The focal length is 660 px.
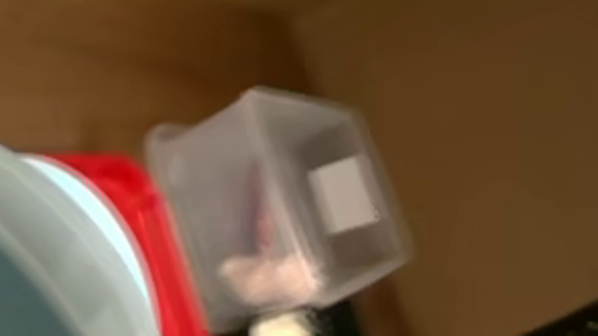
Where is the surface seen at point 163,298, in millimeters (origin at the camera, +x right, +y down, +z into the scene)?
(-105, 101, 500)

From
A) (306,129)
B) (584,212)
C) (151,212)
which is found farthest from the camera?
(584,212)

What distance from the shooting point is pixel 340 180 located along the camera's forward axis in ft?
2.68

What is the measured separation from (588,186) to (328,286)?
51.8 cm

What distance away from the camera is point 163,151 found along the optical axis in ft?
1.83

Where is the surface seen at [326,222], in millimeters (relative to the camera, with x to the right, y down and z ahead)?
(30, 67, 822)

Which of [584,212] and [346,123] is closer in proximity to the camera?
[346,123]

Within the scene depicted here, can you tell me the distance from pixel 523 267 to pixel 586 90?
0.839ft

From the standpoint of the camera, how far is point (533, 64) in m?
0.96

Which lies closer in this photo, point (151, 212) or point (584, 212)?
point (151, 212)

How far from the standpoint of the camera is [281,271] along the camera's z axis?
0.55m

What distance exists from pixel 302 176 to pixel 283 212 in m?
0.31

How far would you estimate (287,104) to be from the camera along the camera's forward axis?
24.38 inches

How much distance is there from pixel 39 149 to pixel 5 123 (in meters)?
0.03

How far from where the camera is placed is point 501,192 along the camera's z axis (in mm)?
999

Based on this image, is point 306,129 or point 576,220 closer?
point 306,129

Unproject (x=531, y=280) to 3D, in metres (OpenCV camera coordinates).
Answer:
(0.321, 0.159, 1.000)

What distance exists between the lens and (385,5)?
1023 millimetres

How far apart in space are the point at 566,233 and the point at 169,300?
656mm

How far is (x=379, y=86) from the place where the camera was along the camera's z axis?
41.11 inches

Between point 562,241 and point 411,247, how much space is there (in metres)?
0.20

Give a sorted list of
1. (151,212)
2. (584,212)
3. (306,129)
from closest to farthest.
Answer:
(151,212), (306,129), (584,212)

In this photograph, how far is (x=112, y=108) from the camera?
0.53 meters
